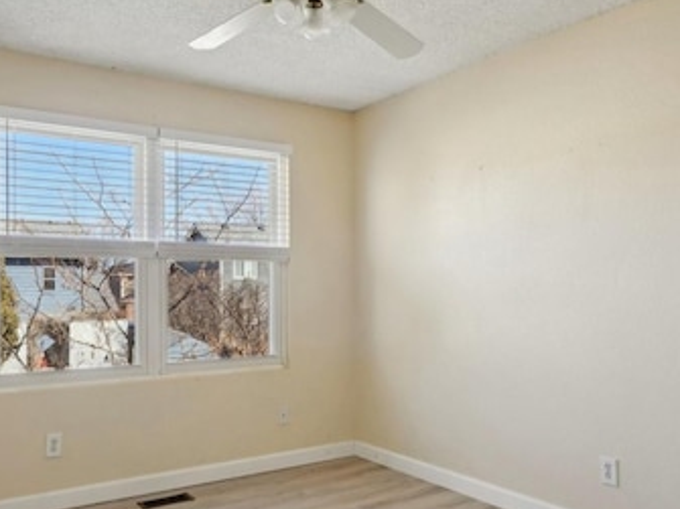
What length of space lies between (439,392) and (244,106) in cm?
225

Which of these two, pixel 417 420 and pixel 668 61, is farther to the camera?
pixel 417 420

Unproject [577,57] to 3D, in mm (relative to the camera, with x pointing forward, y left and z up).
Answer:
(3304, -1183, 976)

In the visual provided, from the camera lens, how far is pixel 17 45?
351 centimetres

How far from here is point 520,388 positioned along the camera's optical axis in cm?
352

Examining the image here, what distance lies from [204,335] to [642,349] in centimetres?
257

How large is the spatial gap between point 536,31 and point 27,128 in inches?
109

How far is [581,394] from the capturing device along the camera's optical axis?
3.21 m

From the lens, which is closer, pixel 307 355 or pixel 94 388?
pixel 94 388

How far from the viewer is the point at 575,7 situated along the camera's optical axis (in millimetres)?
3119

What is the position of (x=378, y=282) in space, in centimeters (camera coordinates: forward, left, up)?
(459, -27, -21)

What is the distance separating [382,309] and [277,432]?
3.63 ft

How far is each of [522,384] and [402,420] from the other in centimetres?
108

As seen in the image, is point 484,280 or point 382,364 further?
point 382,364

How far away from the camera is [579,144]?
10.8 feet

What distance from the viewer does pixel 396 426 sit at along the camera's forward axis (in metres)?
4.38

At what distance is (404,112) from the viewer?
4406 mm

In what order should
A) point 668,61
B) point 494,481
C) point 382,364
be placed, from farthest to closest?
point 382,364, point 494,481, point 668,61

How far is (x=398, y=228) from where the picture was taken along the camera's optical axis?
443 centimetres

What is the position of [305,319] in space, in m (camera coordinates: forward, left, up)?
(4.56, 0.24, -0.46)

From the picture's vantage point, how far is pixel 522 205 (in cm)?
356

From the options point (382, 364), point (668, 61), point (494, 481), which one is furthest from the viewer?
point (382, 364)

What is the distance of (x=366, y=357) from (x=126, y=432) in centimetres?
171
